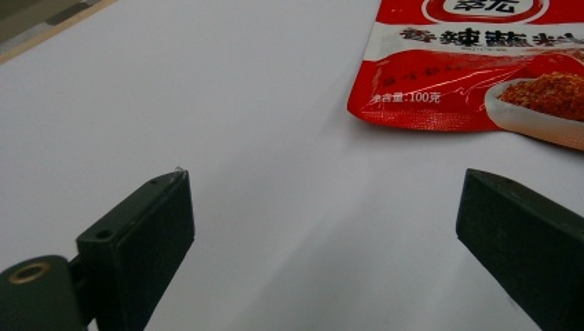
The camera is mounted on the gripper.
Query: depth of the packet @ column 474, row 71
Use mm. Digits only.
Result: 161
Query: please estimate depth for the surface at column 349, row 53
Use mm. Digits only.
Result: 230
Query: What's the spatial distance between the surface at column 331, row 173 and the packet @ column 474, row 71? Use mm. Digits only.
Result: 95
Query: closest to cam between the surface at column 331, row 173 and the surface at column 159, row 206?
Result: surface at column 159, row 206
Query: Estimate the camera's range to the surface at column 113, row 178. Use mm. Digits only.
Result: 197
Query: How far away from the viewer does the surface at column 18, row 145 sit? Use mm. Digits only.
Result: 235
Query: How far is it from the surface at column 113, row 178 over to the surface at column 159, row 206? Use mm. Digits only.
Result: 149
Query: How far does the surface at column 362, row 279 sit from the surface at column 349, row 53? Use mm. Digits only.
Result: 168
